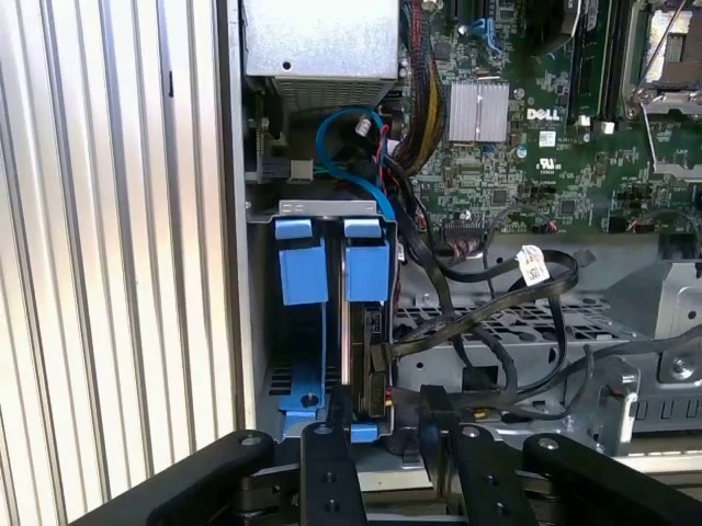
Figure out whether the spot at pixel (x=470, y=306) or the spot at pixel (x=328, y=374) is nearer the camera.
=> The spot at pixel (x=328, y=374).
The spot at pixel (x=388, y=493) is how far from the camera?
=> 21.4cm.
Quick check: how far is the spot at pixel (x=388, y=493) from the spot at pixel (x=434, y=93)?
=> 21.4cm.
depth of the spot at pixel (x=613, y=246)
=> 36.5cm.
